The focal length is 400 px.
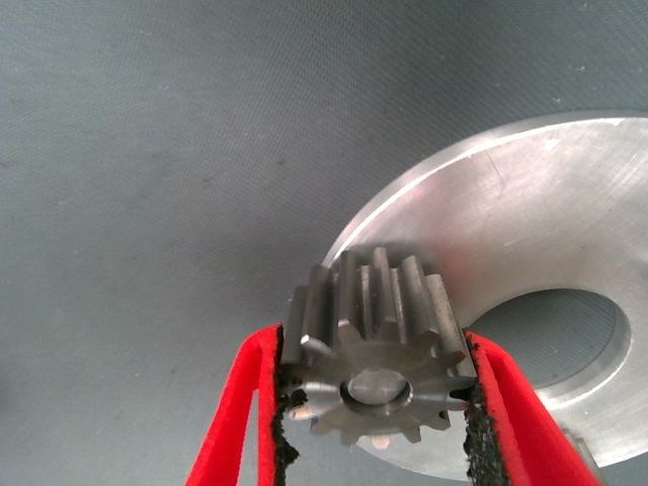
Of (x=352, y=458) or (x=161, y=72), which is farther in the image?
(x=352, y=458)

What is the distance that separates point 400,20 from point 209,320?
0.314 feet

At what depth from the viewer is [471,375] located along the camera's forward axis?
7.9 centimetres

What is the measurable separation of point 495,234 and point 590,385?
0.237 feet

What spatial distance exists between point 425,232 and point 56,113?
0.09 m

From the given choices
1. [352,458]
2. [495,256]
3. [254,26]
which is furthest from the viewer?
[352,458]

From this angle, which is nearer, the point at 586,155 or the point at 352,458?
the point at 586,155

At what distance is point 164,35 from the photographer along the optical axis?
8.1cm

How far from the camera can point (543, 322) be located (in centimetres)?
11.9

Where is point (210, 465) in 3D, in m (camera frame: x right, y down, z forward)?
(-0.019, 0.034, 0.062)

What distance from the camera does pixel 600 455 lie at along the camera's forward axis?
143 millimetres

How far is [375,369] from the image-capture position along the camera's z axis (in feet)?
0.27

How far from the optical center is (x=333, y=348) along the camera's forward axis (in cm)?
7.9

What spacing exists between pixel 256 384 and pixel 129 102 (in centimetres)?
6.8

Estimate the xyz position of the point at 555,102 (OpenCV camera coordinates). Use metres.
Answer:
(0.050, -0.032, 0.087)

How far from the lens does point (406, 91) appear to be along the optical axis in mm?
86

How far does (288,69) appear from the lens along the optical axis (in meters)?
0.08
